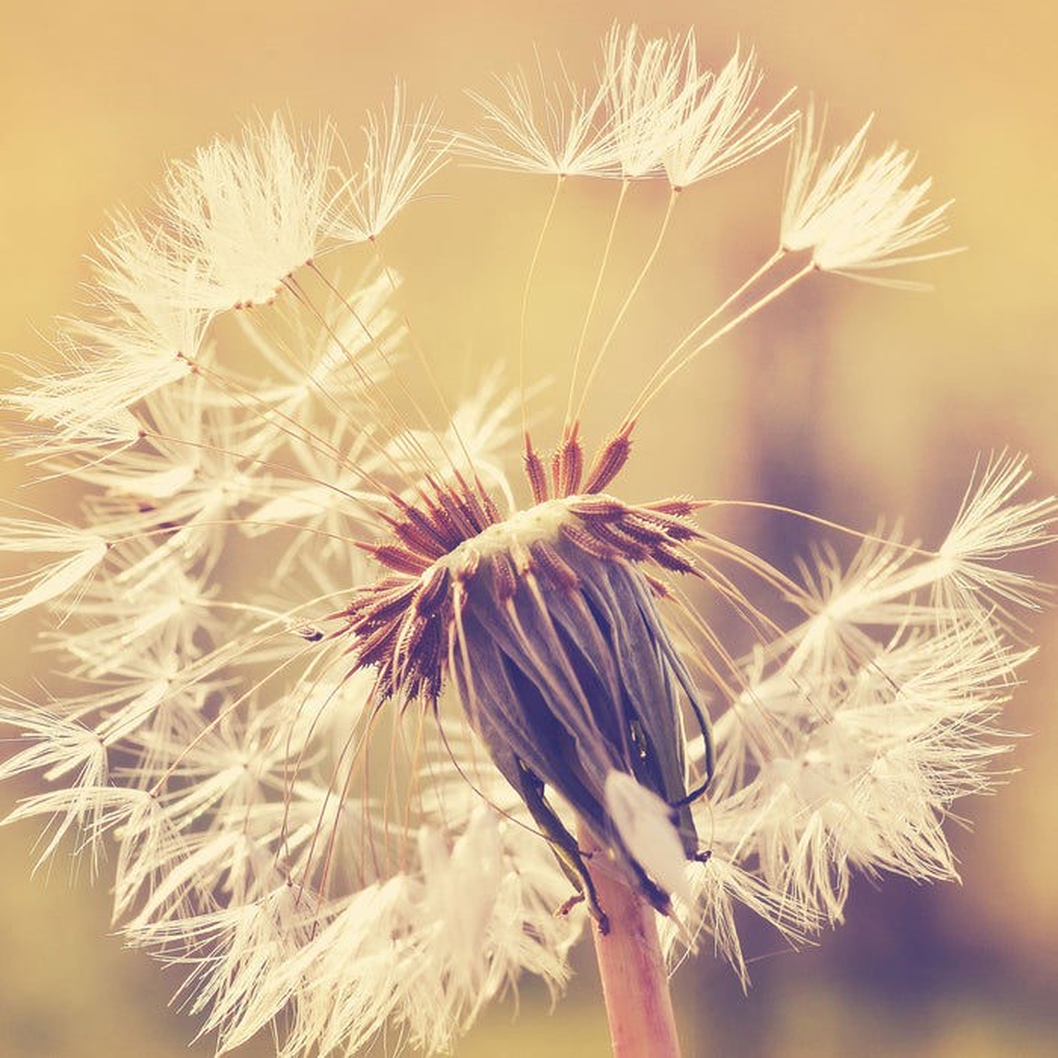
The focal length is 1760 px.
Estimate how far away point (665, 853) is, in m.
0.068
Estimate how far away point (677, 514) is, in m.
0.077
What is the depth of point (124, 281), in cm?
8.2
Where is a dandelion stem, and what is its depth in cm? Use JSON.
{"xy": [632, 968], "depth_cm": 7.4}
